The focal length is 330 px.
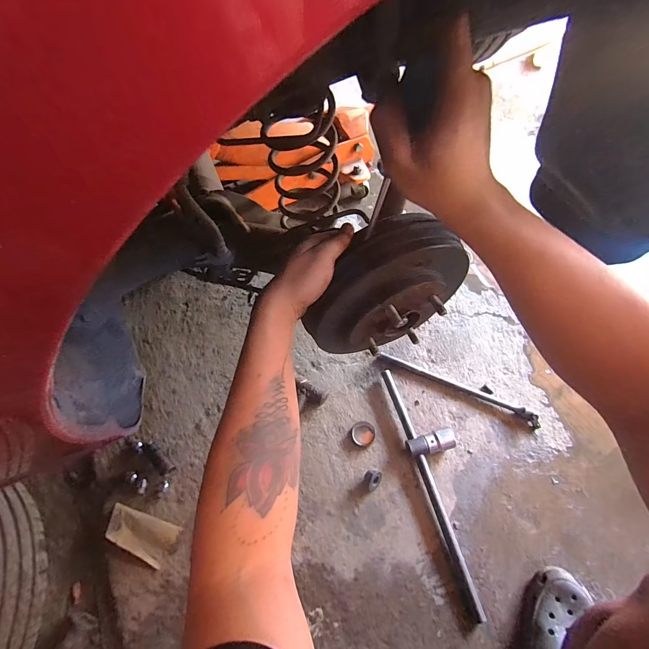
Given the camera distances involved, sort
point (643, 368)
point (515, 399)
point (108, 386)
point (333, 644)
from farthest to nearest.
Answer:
1. point (515, 399)
2. point (333, 644)
3. point (108, 386)
4. point (643, 368)

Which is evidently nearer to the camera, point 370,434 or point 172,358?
point 370,434

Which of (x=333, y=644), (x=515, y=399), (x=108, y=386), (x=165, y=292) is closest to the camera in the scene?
(x=108, y=386)

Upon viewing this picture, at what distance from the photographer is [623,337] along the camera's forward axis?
0.252 metres

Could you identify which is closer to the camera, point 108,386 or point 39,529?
point 108,386

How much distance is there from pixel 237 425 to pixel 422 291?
0.266m

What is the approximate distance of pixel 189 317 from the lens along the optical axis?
0.849m

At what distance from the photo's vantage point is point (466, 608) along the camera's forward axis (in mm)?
566

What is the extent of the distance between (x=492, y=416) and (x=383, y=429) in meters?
0.248

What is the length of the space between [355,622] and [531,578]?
0.325 meters

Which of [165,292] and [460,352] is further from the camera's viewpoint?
[165,292]

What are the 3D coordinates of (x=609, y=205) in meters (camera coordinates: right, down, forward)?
(0.396, -0.166, 0.453)

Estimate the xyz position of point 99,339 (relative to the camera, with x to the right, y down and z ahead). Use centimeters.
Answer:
(-29.8, 2.0, 43.2)

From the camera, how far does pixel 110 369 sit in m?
0.430

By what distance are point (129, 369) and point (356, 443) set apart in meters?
0.466

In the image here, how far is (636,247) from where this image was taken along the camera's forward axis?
451 millimetres

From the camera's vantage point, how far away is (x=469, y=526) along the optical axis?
62.7 centimetres

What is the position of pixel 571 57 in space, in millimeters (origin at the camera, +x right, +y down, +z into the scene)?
(316, -341, 417)

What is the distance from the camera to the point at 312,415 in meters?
0.732

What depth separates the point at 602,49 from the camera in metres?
0.384

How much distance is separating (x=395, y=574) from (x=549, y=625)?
242mm

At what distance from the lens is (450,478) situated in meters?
0.671

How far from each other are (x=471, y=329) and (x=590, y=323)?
58.9 cm
